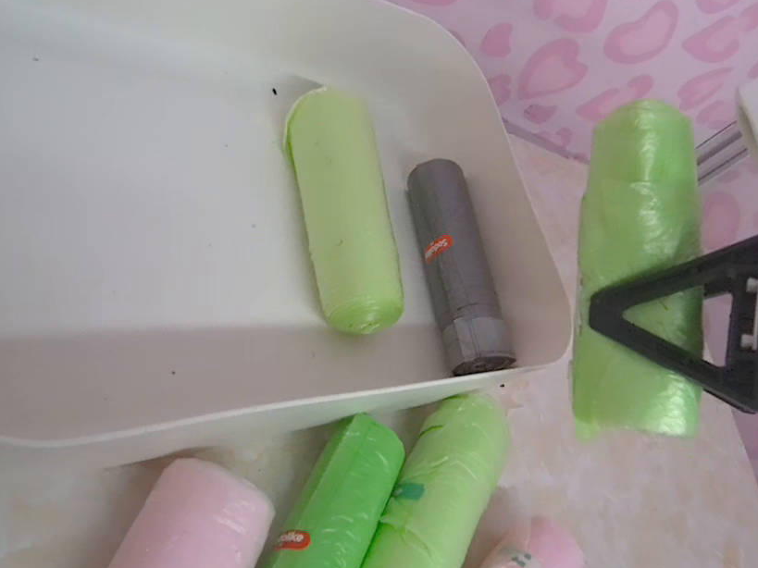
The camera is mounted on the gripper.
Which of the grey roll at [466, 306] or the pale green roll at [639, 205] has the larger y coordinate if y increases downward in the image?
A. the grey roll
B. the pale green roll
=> A. the grey roll
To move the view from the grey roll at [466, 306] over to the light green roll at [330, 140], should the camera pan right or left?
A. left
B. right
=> A. left
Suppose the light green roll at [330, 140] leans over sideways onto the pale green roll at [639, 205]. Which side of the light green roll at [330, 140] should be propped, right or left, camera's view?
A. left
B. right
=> B. right
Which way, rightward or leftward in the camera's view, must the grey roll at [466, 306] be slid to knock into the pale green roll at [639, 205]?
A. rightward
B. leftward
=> A. rightward
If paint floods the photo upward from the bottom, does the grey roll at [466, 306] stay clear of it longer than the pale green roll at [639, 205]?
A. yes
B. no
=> B. no
